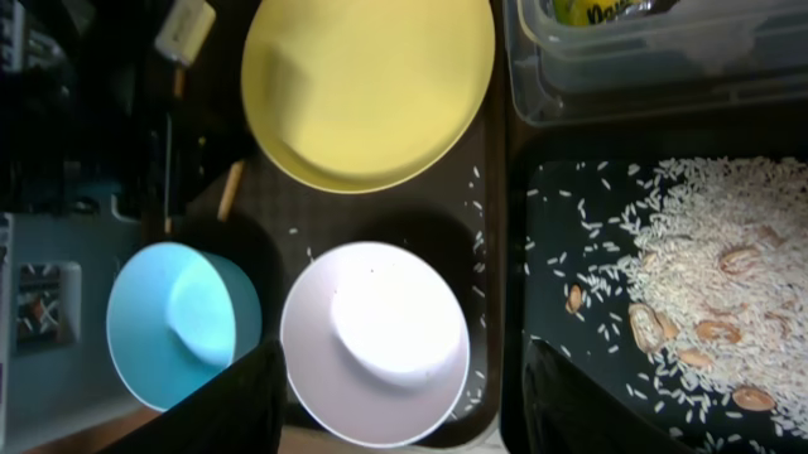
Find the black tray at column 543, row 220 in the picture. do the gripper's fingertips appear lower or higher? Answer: Lower.
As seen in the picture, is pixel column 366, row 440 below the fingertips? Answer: Yes.
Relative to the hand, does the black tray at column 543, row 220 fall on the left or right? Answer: right
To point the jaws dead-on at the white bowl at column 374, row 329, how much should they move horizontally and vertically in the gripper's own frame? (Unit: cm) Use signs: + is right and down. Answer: -2, 11
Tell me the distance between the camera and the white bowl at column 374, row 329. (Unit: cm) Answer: 28
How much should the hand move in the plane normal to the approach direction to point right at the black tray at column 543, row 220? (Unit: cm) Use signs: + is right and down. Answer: 9, 3
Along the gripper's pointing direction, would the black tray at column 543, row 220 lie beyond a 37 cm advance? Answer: No.
